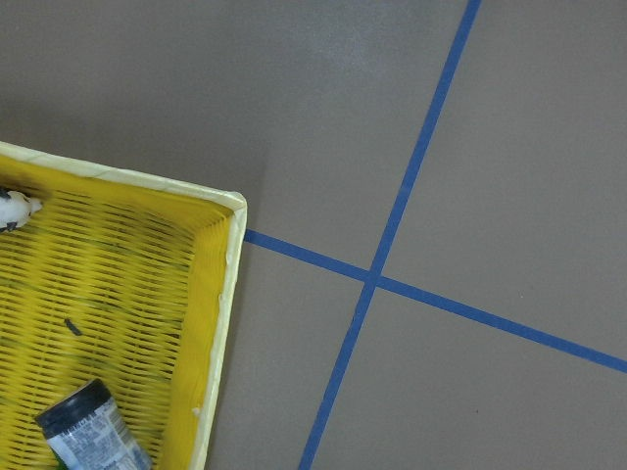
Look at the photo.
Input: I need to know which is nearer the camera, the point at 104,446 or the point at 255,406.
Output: the point at 104,446
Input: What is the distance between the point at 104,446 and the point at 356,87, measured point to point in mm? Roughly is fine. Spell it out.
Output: three hundred twenty-nine millimetres
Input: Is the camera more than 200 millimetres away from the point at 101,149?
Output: yes
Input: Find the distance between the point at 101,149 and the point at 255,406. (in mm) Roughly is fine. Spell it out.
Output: two hundred forty-two millimetres
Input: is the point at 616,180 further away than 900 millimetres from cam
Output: no
